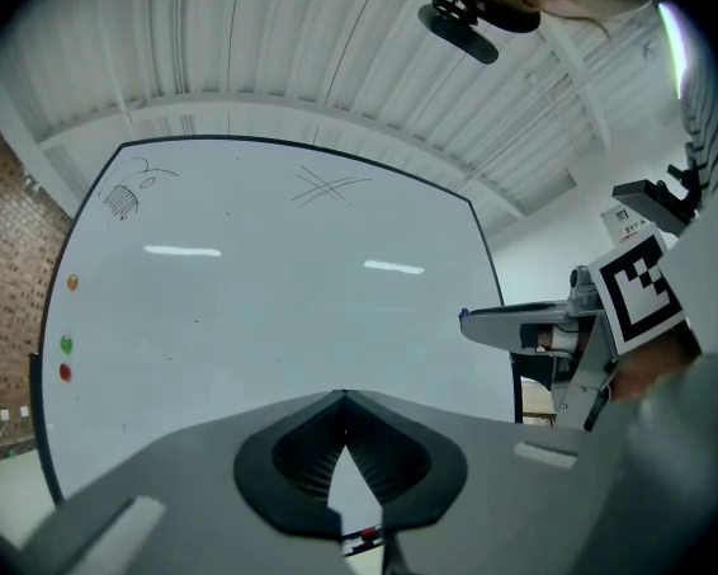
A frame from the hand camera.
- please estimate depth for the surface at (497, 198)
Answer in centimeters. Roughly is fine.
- 209 cm
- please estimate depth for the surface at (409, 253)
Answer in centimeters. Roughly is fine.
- 44 cm
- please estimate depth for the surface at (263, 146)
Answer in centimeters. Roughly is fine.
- 39 cm
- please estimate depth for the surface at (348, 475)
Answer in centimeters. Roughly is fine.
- 22 cm
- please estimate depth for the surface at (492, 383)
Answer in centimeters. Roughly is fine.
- 42 cm
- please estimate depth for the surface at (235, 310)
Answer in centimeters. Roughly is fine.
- 26 cm
